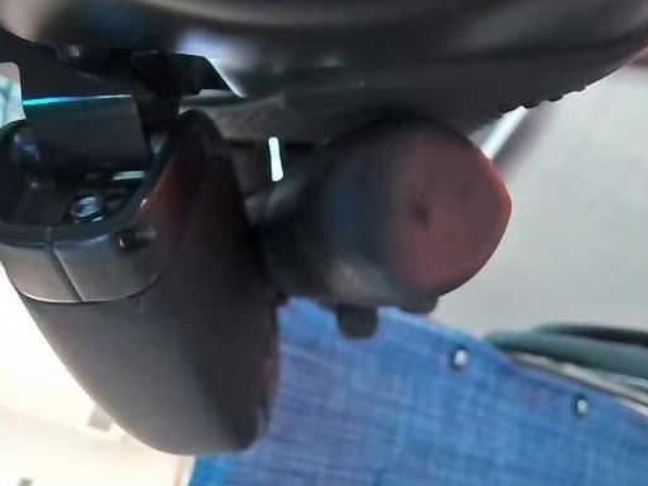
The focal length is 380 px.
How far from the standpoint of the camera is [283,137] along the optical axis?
83mm

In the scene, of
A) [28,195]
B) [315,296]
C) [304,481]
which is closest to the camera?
[28,195]

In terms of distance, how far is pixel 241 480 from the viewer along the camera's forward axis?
0.16m

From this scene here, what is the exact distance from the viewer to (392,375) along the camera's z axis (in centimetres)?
21.3

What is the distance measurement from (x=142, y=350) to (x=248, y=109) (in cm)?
4.5

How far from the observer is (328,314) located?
209mm

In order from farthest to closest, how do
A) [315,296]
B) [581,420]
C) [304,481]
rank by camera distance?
1. [581,420]
2. [304,481]
3. [315,296]

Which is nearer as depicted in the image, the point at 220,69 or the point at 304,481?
the point at 220,69

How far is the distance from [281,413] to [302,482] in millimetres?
34

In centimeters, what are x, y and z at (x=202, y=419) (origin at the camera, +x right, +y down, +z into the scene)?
(-2.3, 3.3, 6.9)

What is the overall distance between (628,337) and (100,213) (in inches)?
12.53

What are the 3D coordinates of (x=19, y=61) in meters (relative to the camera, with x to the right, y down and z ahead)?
(-0.041, -0.025, 0.053)

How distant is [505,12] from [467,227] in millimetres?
32

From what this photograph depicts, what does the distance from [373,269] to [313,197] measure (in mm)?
17

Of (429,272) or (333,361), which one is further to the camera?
(333,361)

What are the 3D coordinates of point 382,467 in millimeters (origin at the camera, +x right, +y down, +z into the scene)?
(30, 117, 195)

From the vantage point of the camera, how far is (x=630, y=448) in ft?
0.86

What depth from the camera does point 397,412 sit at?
0.21 metres

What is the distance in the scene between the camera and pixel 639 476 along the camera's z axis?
26.2cm

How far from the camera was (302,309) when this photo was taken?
0.660ft

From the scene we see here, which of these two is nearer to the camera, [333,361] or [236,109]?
[236,109]

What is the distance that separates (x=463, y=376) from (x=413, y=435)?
4.9 cm

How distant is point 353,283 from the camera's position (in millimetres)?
69
